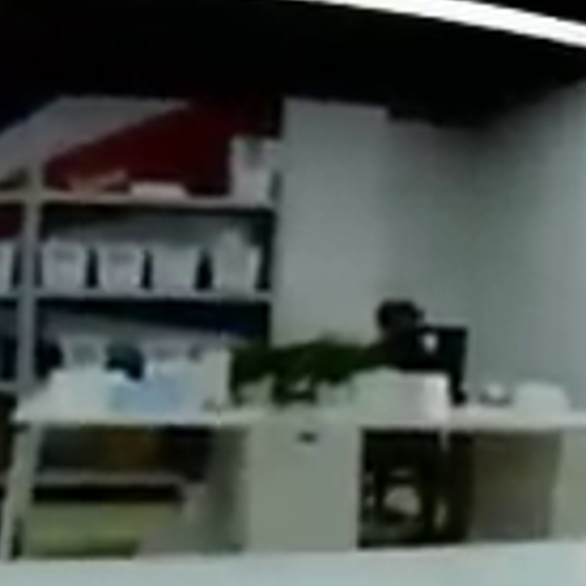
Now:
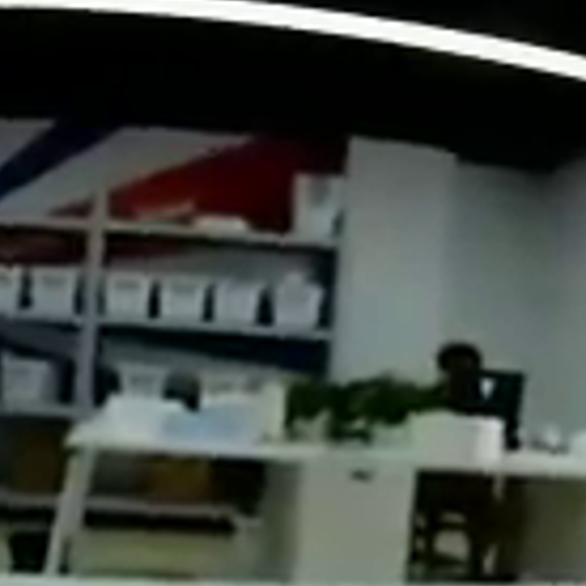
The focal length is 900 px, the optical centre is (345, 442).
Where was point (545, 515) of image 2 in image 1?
[491, 468]
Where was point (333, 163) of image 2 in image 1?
[268, 125]
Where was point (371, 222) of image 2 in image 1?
[307, 182]
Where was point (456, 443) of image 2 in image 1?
[401, 401]
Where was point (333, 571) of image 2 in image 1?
[284, 536]
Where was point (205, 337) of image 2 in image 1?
[145, 304]
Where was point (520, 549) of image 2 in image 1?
[468, 503]
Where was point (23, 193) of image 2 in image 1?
out of view
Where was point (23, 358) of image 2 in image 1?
out of view
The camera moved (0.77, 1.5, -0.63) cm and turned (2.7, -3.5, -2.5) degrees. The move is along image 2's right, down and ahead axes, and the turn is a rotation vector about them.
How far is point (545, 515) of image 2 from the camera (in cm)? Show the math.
Match in image 1: (491, 468)
Lens distortion: small
Without the rotation = (491, 468) rotated by (-2.7, 3.5, 2.5) degrees = (546, 519)
Disparity in y = 519 - 515 = 4 px, too small to triangulate
Depth by eye ≈ 402.7 cm
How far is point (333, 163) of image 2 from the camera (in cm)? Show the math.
Match in image 1: (268, 125)
Lens distortion: too large to triangulate
Depth by eye ≈ 611.5 cm
